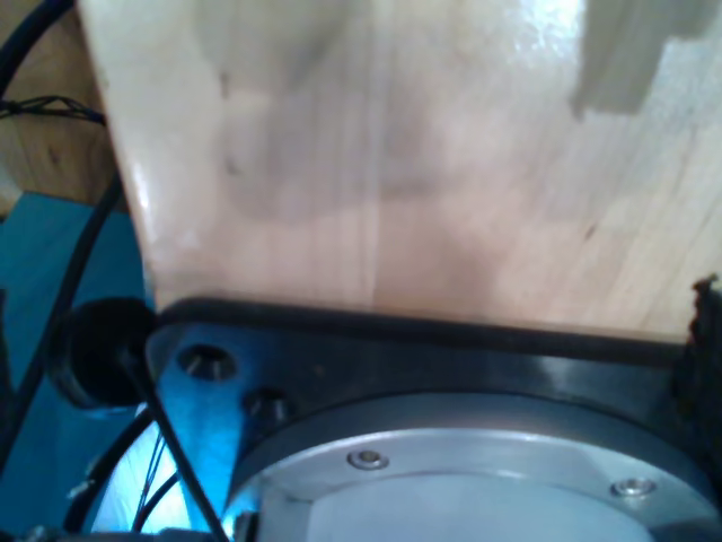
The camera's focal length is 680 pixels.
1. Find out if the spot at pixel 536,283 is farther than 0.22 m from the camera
Nope
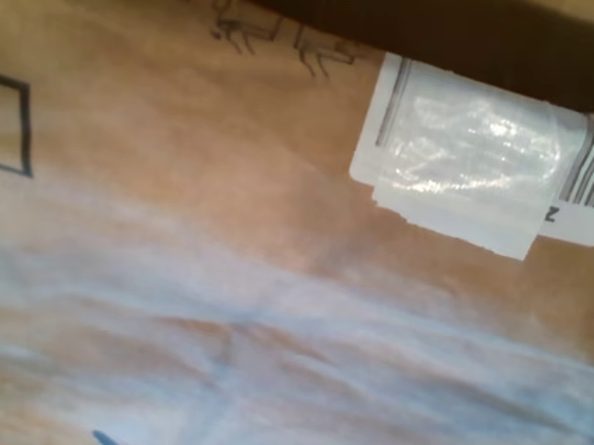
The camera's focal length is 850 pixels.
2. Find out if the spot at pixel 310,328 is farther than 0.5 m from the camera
Nope
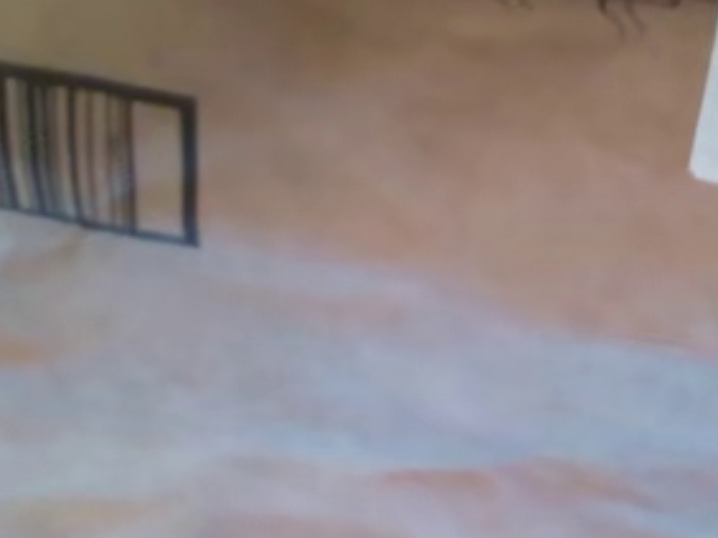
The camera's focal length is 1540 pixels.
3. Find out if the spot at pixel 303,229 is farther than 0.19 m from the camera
Yep
